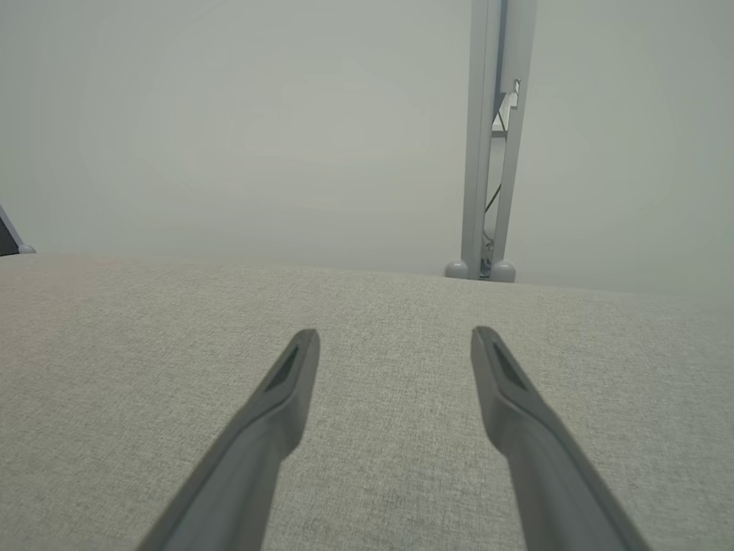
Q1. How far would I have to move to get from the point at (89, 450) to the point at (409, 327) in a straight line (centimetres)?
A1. Going straight from the point at (89, 450) to the point at (409, 327) covers 20.0 centimetres.

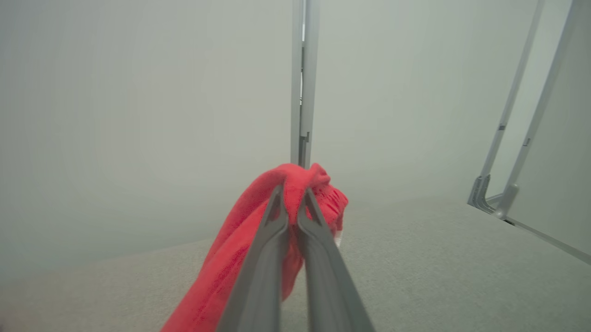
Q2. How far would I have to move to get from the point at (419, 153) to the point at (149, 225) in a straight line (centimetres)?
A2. Going straight from the point at (419, 153) to the point at (149, 225) covers 99.0 centimetres.

